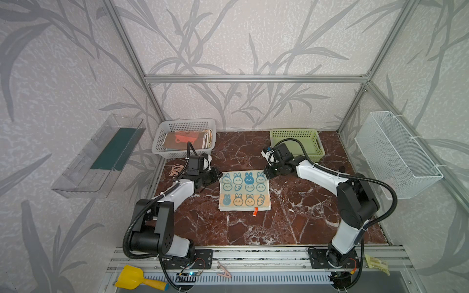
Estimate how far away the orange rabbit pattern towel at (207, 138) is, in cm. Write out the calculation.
Physical size ≈ 12.3 cm
Opposite edges: (206, 148), (208, 129)
Size in pixels = √((208 − 206)² + (148 − 129)²) = 19 px
Focal length ≈ 180 px
Distance = focal length × physical size / size in pixels = 180 × 12.3 / 19 = 116.5 cm
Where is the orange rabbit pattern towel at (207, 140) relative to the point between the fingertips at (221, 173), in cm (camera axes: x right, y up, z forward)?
-10.7, 17.7, 17.3
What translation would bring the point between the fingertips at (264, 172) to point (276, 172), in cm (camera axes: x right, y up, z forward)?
4.3, 1.5, -12.4
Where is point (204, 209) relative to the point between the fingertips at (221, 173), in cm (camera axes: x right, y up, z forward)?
-7.9, -17.3, -2.8
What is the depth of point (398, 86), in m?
0.812
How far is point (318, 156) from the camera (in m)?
1.042
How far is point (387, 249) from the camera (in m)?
0.797
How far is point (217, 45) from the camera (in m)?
0.865
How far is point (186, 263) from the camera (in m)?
0.692
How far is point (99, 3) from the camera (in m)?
0.698
